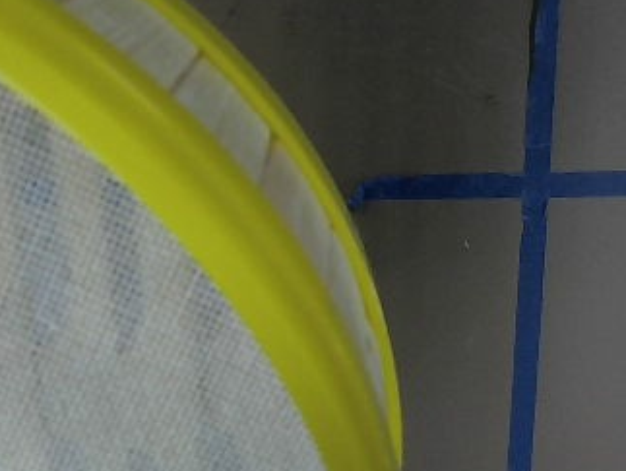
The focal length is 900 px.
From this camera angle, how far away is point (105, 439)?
0.502ft

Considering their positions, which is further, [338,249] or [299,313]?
[338,249]

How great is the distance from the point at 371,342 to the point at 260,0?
21.3 cm

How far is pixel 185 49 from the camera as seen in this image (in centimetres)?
12.5

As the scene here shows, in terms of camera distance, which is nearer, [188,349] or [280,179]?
[280,179]

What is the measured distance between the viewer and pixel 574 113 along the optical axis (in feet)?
1.078

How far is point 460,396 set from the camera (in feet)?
1.196

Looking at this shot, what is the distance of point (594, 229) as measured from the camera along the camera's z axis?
0.343 m

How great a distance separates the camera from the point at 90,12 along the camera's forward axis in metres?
0.103

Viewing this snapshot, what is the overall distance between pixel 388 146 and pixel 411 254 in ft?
0.144

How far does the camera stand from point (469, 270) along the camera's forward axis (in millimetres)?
348

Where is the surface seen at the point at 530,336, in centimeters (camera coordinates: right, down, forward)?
(8.6, 4.0, 35.6)

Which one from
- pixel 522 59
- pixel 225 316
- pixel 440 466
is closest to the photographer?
pixel 225 316

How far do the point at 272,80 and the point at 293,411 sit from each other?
0.650 feet

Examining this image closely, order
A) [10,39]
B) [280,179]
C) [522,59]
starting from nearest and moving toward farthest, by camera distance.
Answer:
1. [10,39]
2. [280,179]
3. [522,59]

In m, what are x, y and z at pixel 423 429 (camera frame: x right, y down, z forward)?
(0.045, 0.079, 0.369)

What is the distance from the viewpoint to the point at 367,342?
4.93 inches

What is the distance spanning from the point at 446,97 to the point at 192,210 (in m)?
0.243

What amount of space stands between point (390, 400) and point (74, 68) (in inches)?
3.70

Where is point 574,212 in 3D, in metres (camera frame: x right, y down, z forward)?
(0.099, -0.009, 0.340)

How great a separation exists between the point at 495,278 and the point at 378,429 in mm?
243

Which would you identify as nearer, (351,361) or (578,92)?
(351,361)

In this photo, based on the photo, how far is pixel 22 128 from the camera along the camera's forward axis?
0.426ft
